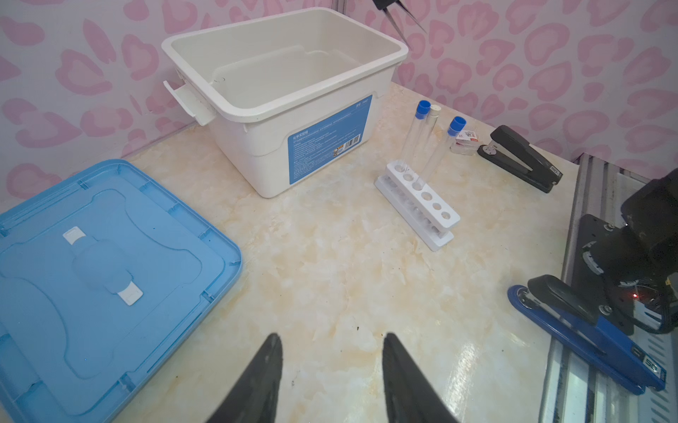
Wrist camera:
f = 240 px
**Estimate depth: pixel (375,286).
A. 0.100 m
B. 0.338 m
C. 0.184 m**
B

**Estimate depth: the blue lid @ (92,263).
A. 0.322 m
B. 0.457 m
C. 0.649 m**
A

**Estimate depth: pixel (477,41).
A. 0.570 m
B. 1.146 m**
A

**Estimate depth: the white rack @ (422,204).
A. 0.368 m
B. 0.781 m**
A

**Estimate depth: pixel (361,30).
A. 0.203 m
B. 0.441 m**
B

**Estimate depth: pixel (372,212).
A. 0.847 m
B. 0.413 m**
B

